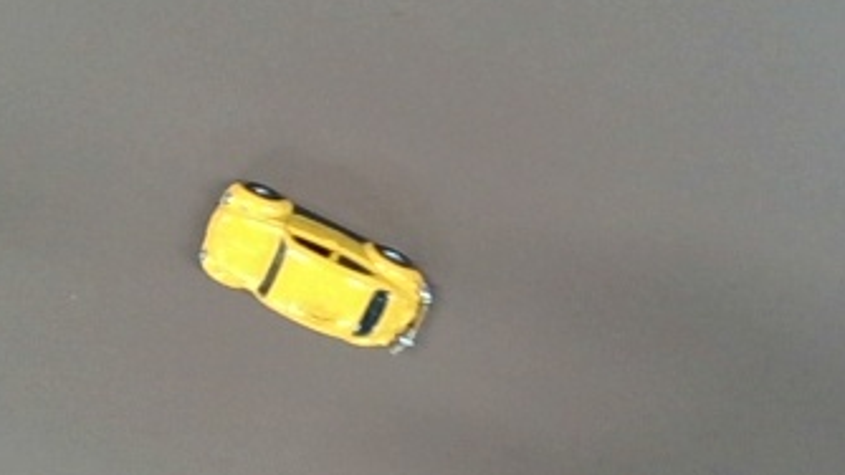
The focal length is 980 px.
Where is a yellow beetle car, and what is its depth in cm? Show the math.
Position in the image: (350, 286)
Endpoints: (210, 218), (420, 323)
Size in pixels = √((420 - 210)² + (323 - 218)²) = 235 px
True size ≈ 11.0 cm
Distance = focal length × true size / size in pixels = 980 × 11.0 / 235 = 45.9 cm
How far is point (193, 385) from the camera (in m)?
0.501
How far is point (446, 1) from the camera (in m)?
0.422
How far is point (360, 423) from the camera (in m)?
0.500
